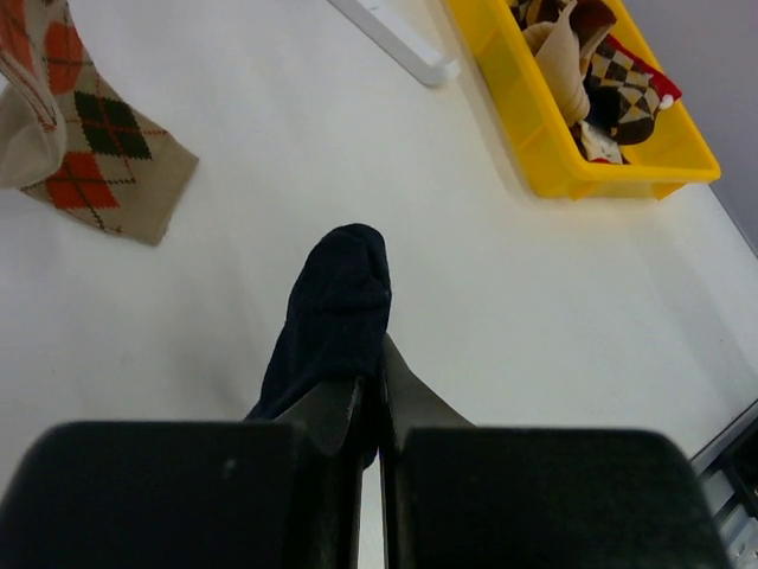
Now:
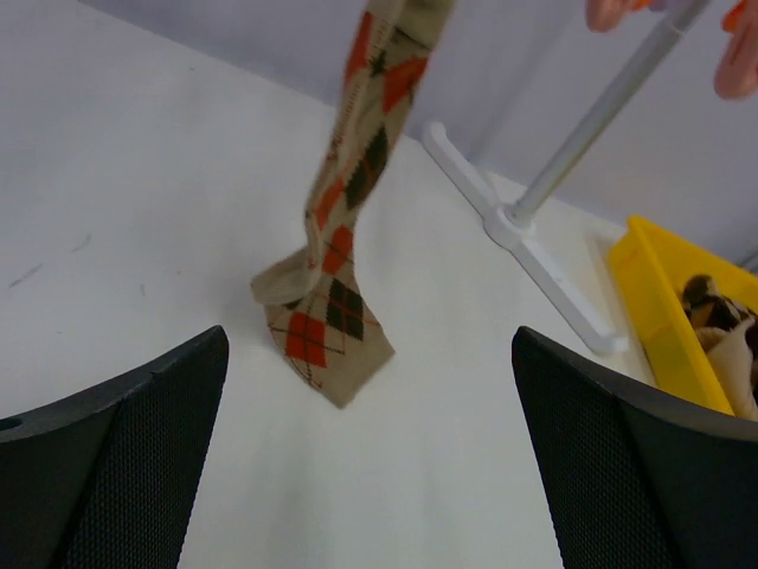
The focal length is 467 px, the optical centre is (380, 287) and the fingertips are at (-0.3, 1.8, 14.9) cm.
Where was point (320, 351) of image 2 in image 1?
[102, 189]
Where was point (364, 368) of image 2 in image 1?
[167, 190]
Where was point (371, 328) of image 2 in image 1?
[157, 140]
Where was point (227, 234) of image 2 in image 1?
out of view
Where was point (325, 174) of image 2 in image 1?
out of view
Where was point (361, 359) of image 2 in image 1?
[160, 181]
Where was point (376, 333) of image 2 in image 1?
[165, 144]
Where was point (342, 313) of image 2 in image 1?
[109, 133]
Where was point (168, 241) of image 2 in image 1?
out of view
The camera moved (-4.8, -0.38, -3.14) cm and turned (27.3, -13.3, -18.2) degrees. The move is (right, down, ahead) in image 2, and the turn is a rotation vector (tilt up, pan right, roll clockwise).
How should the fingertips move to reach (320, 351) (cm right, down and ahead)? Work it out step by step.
Same point in image 1: (102, 189)
Lens distortion: small
Without the rotation = (102, 189) rotated by (-27.3, 13.3, 18.2) degrees = (242, 354)
Disparity in x = 242 − 320 = -78 px
Pixels from centre = 242 − 380 = -138 px
Depth = (focal length × move right − pixels from centre × move ahead) / disparity = (467 × (-4.8) − (-138) × (-3.14)) / (-78) = (-2241.6 − 433.32) / (-78) = -2674.92 / (-78) = 34.3 cm
Right of the camera = (x − centre x) × depth / focal length = (320 − 380) × 34.3 / 467 = -4.4 cm
Down from the camera = (y − centre y) × depth / focal length = (351 − 287) × 34.3 / 467 = 4.7 cm
Offset = (right, down, depth) − fingertips = (-4.4, 4.7, 34.3) − (-0.3, 1.8, 14.9) = (-4.1, 2.9, 19.4) cm
Between the fingers? no
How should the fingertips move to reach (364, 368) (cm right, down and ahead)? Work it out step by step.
Same point in image 1: (167, 190)
Lens distortion: small
Without the rotation = (167, 190) rotated by (-27.3, 13.3, 18.2) degrees = (292, 372)
Disparity in x = 292 − 364 = -72 px
Pixels from centre = 292 − 380 = -88 px
Depth = (focal length × move right − pixels from centre × move ahead) / disparity = (467 × (-4.8) − (-88) × (-3.14)) / (-72) = (-2241.6 − 276.32) / (-72) = -2517.92 / (-72) = 35.0 cm
Right of the camera = (x − centre x) × depth / focal length = (364 − 380) × 35.0 / 467 = -1.2 cm
Down from the camera = (y − centre y) × depth / focal length = (368 − 287) × 35.0 / 467 = 6.1 cm
Offset = (right, down, depth) − fingertips = (-1.2, 6.1, 35.0) − (-0.3, 1.8, 14.9) = (-0.9, 4.3, 20.1) cm
Between the fingers? no
